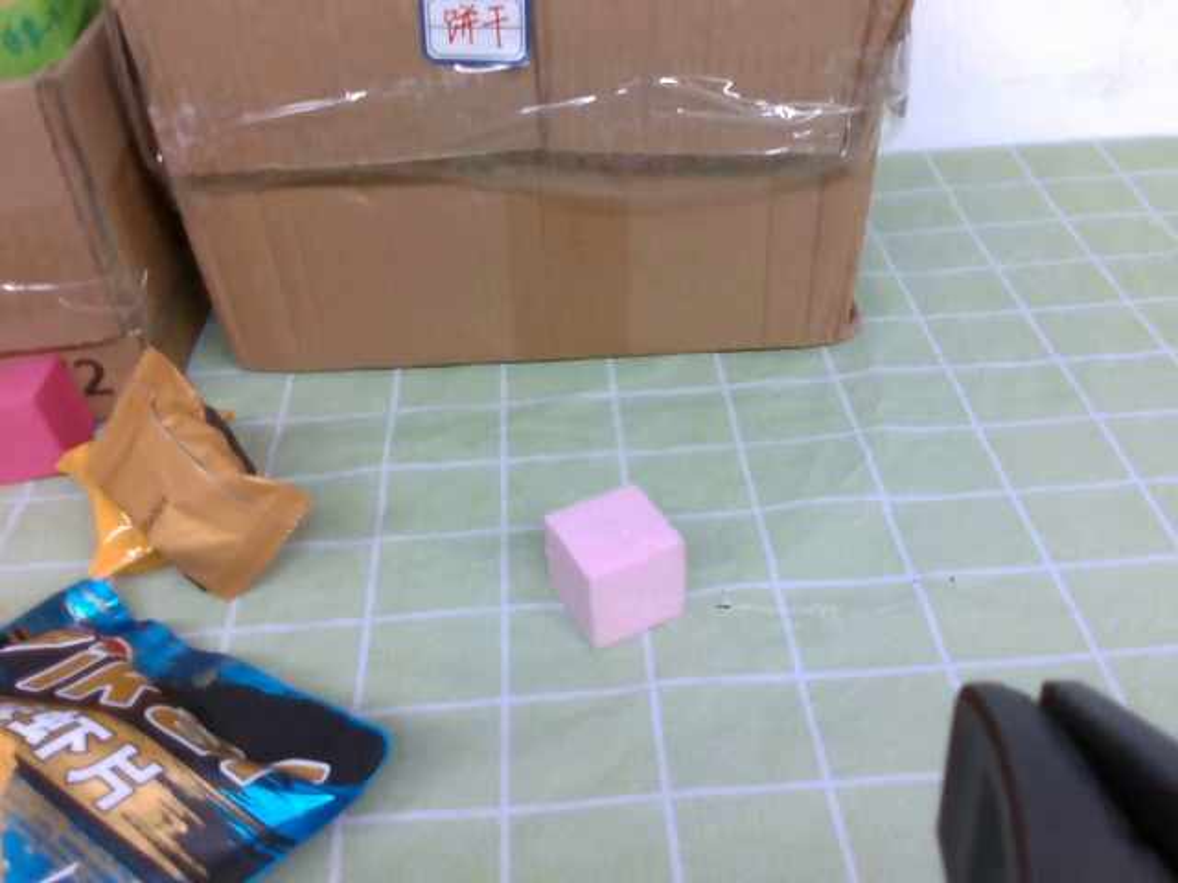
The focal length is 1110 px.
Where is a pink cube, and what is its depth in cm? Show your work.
Location: (617, 561)
Edges: (593, 498), (644, 630)
Span in the image = √((644 − 593)² + (630 − 498)²) = 142 px
Real span ≈ 4.9 cm
Depth = focal length × real span ÷ span in the image = 1110 × 4.9 ÷ 142 = 38.3 cm
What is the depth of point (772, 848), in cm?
32.3
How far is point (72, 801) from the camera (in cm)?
29.5
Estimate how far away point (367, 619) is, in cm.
39.5
